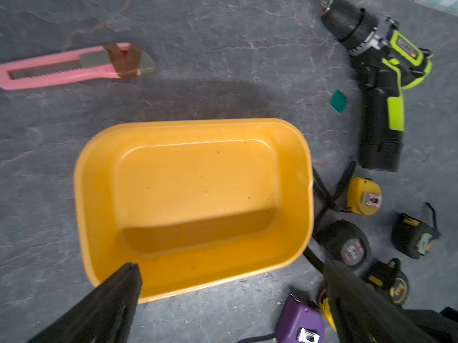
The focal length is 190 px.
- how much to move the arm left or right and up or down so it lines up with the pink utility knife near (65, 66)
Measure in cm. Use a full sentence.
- Along its own axes, the gripper should go toward the pink utility knife near (65, 66) by 17.7 centimetres left and 8.6 centimetres up.
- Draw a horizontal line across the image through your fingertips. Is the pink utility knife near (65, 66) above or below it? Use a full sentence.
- In the image, the pink utility knife near (65, 66) is above the fingertips.
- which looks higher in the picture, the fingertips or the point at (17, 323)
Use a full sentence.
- In the picture, the fingertips appear higher than the point at (17, 323).
